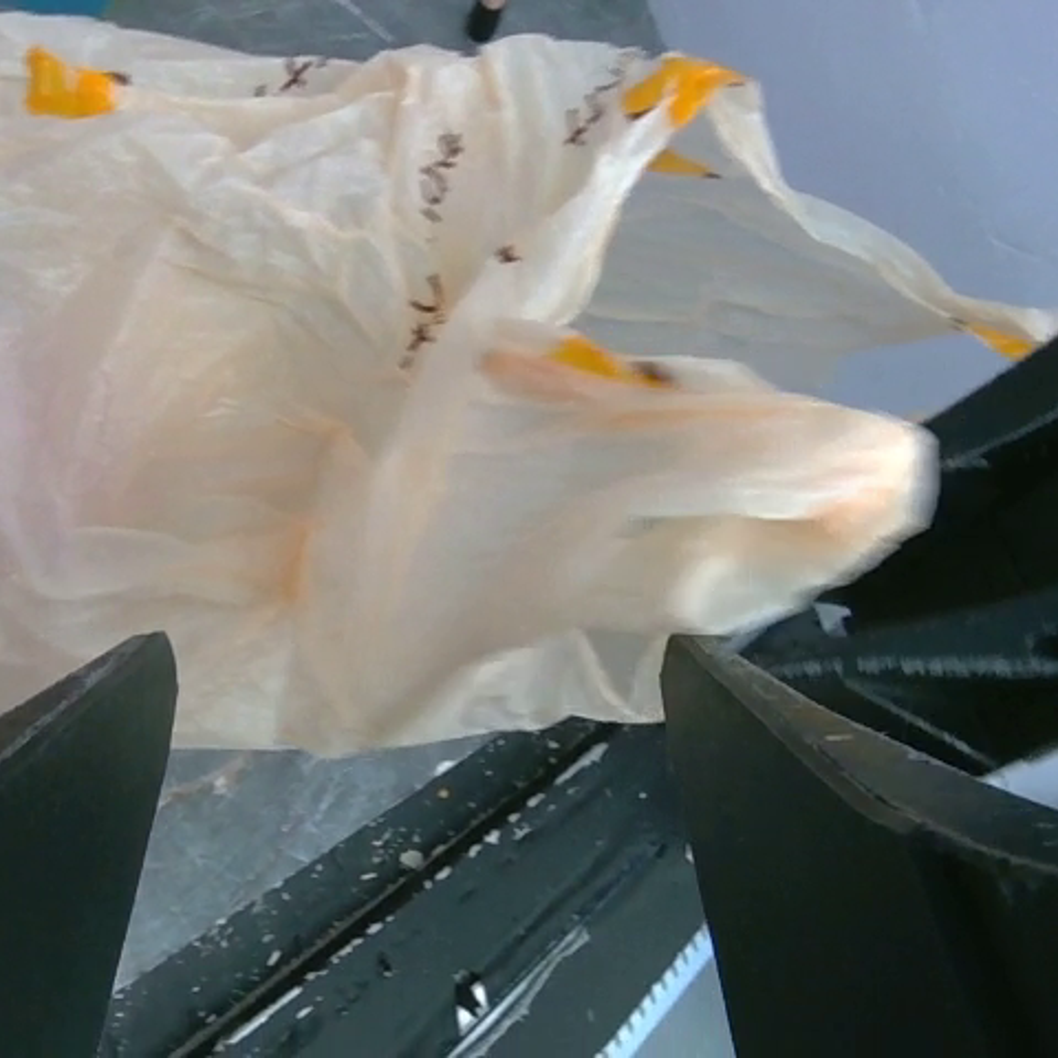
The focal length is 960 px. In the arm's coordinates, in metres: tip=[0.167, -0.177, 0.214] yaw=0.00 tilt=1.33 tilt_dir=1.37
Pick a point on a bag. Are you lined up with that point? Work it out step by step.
Bag: at (164, 285)
Where the gripper would land, going straight down: (4, 781)
Offset right in the picture ~ -0.028 m (measured parallel to the ground, though from here the point appears right of the landing spot)
Offset up in the picture ~ 0.085 m
Picture right, in the arm's axes = (cos(yaw), sin(yaw)) = (cos(0.00), sin(0.00)) = (1.000, 0.000)
Picture up, in the arm's axes = (-sin(yaw), cos(yaw)) = (0.000, 1.000)
Move = offset right * picture right + offset up * picture up = -0.028 * (1.000, 0.000) + 0.085 * (0.000, 1.000) = (-0.028, 0.085) m
Goal = tip + move = (0.167, -0.177) + (-0.028, 0.085) = (0.139, -0.092) m
Distance to move = sqrt((-0.028)**2 + 0.085**2) = 0.089 m
Lined up (within 0.02 m)? 0.089 >= 0.02, so no
